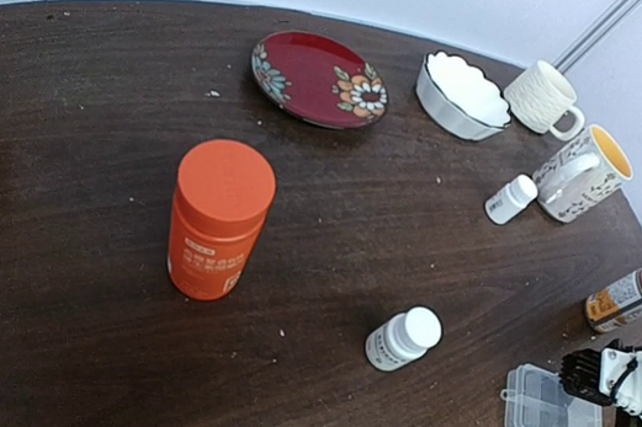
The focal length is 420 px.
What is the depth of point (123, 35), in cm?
33.0
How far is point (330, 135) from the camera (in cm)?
40.0
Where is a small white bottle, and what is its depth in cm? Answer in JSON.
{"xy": [410, 334], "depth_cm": 26.7}
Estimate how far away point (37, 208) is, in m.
0.23
